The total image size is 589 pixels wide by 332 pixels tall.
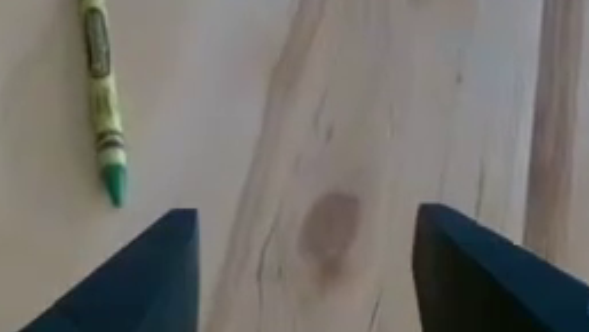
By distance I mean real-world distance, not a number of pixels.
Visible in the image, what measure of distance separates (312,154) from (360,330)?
59mm

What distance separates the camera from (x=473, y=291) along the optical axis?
84 mm

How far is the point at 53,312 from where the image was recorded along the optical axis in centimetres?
7.2

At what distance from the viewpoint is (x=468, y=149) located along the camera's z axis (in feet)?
0.882

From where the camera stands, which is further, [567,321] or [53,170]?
[53,170]

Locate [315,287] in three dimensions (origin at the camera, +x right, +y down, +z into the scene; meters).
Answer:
(0.006, 0.036, 0.230)

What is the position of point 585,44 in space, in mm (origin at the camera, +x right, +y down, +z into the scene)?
(117, -50, 309)

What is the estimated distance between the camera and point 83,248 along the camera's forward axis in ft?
0.708

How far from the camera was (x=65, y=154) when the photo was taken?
22.7cm

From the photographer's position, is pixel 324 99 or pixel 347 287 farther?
pixel 324 99

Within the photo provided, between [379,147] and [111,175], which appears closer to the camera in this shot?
[111,175]

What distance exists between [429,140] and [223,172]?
0.250 ft

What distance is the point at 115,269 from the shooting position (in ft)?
0.272

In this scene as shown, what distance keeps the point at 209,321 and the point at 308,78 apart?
94mm

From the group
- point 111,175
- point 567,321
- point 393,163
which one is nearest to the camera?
point 567,321

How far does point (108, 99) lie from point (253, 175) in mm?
52

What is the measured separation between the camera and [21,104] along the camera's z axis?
0.756ft

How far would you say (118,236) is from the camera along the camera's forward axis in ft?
0.722

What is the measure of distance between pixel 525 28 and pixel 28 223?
20.6cm

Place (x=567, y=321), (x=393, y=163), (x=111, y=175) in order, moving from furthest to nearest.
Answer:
(x=393, y=163) > (x=111, y=175) > (x=567, y=321)

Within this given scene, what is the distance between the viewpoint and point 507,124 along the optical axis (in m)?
0.279

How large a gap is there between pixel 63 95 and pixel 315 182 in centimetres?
8.7

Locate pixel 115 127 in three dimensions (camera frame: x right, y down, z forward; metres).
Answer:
(-0.057, -0.012, 0.230)
